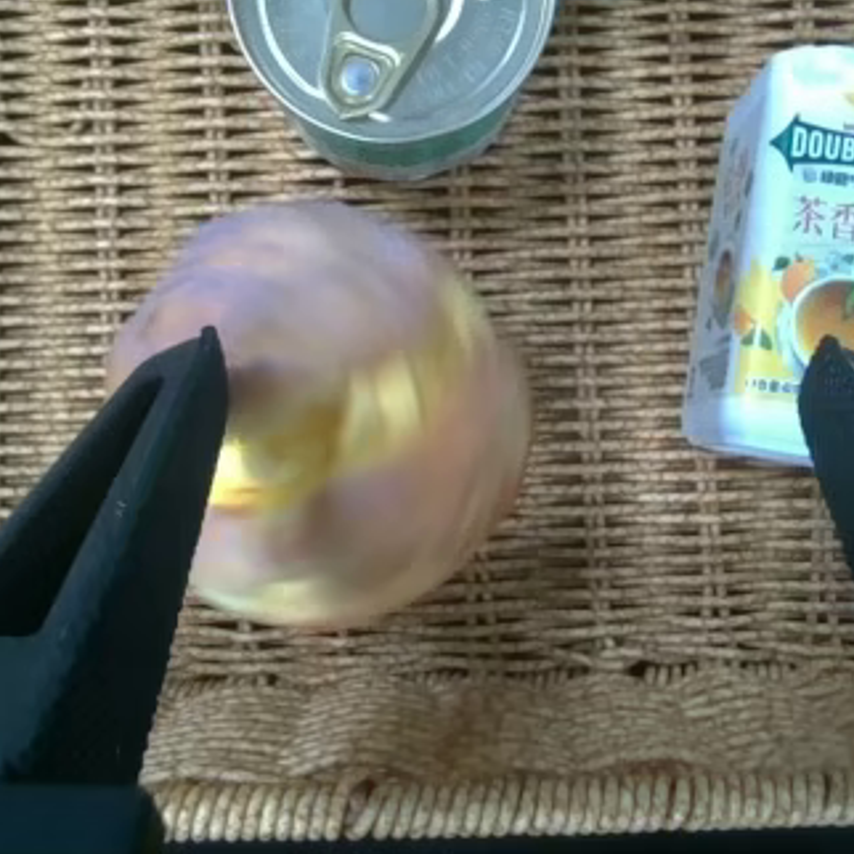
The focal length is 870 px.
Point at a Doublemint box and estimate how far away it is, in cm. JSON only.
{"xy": [831, 242], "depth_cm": 16.6}
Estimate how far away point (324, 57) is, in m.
0.173
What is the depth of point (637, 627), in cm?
20.8
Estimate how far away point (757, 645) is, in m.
0.208
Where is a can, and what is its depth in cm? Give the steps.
Location: (391, 33)
Endpoints: (247, 53), (537, 53)
Size in the image = 537 − 247 = 290 px
Actual size ≈ 5.8 cm
Distance = focal length × actual size ÷ size in the image = 870 × 5.8 ÷ 290 = 17.4 cm
